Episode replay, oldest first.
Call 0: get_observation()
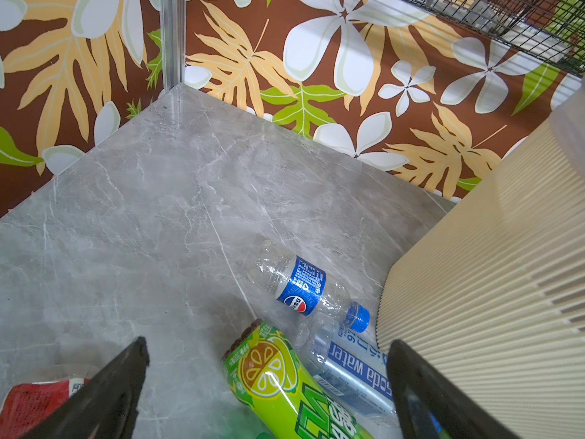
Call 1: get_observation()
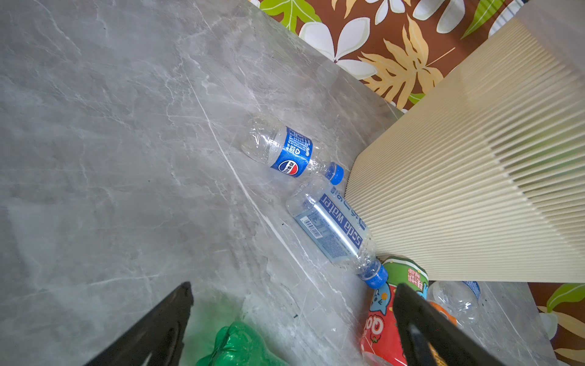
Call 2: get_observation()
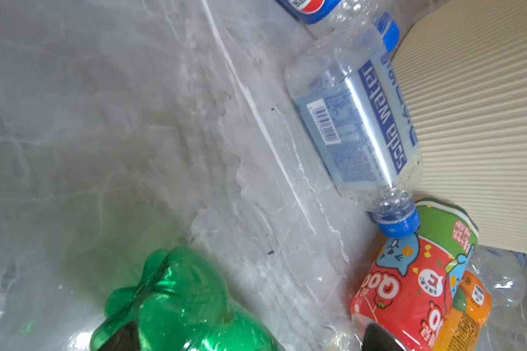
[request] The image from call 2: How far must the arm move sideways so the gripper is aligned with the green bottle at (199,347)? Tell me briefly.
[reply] 0.8 inches to the left to line up with the green bottle at (199,347).
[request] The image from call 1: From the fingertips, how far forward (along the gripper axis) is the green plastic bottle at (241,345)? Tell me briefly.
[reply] The green plastic bottle at (241,345): 1.2 inches.
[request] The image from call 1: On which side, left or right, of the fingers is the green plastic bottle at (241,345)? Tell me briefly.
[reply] I'm going with left.
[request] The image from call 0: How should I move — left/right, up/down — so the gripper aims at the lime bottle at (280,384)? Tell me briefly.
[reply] Correction is 0.6 inches to the right and 5.1 inches down.
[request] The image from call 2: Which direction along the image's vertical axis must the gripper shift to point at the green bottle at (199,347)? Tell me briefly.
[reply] Camera frame says down.
